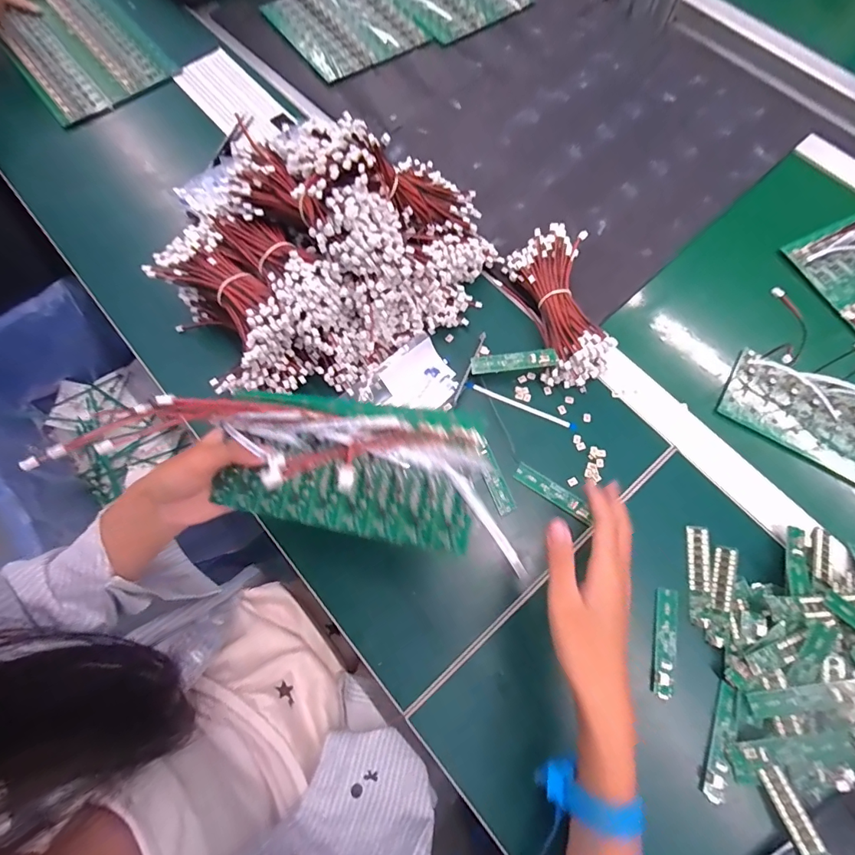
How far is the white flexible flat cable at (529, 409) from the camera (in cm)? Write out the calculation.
Edges: (470, 385), (576, 428)
True size ≈ 11.9 cm
Apparent size = √((576 − 470)² + (428 − 385)²) = 114 px
Focal length ≈ 450 px
Depth = focal length × true size ÷ apparent size = 450 × 11.9 ÷ 114 = 47.0 cm
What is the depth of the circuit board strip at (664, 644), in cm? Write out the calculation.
Edges: (667, 588), (662, 700)
True size ≈ 9.5 cm
Apparent size = √((667 − 662)² + (700 − 588)²) = 112 px
Depth = focal length × true size ÷ apparent size = 450 × 9.5 ÷ 112 = 38.2 cm
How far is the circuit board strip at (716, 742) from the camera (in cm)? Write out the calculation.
Edges: (731, 685), (710, 803)
True size ≈ 9.5 cm
Apparent size = √((731 − 710)² + (803 − 685)²) = 120 px
Depth = focal length × true size ÷ apparent size = 450 × 9.5 ÷ 120 = 35.6 cm
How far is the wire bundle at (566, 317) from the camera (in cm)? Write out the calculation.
Edges: (539, 228), (582, 388)
True size ≈ 17.5 cm
Apparent size = √((582 − 539)² + (388 − 228)²) = 166 px
Depth = focal length × true size ÷ apparent size = 450 × 17.5 ÷ 166 = 47.4 cm
